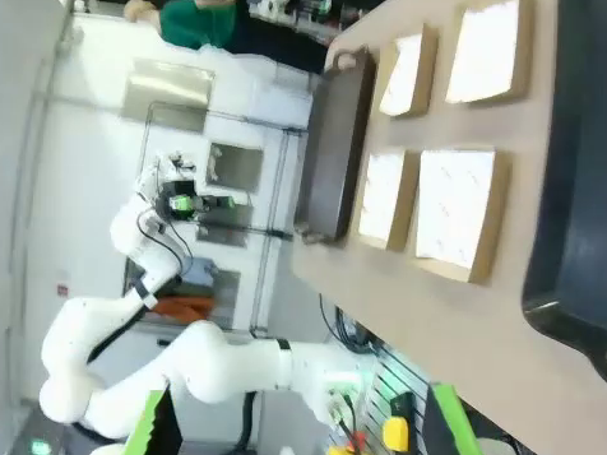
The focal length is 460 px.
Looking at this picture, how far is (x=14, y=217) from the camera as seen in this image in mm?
3289

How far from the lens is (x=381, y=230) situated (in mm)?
687

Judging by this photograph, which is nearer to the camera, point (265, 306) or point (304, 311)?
point (304, 311)

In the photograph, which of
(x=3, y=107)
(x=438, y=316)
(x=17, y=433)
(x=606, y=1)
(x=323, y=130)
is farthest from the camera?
(x=17, y=433)

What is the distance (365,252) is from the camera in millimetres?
749

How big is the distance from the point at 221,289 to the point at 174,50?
86.65 inches

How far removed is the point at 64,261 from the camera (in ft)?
12.238

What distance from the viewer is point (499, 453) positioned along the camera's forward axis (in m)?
0.097

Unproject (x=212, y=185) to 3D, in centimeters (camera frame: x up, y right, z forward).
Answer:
(37.6, -79.7, 400.6)

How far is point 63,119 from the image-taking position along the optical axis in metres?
3.622

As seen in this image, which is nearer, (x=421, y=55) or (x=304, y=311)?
(x=421, y=55)

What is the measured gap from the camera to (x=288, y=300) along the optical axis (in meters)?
3.794

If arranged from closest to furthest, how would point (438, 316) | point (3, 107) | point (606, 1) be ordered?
point (606, 1) → point (438, 316) → point (3, 107)

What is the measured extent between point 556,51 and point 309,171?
76.1 centimetres

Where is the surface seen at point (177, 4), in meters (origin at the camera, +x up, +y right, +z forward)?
(1.329, -0.726, 2.455)

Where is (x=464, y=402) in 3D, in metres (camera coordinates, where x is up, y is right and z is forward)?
(-0.199, 0.189, 0.487)

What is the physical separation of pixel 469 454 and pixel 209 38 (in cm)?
287.2

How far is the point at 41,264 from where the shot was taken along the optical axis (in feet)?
12.062

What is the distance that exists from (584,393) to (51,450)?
14.793ft

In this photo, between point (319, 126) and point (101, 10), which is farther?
point (101, 10)

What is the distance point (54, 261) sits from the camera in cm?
370.7

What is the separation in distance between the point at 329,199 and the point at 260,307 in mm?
3392

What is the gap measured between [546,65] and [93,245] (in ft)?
13.082
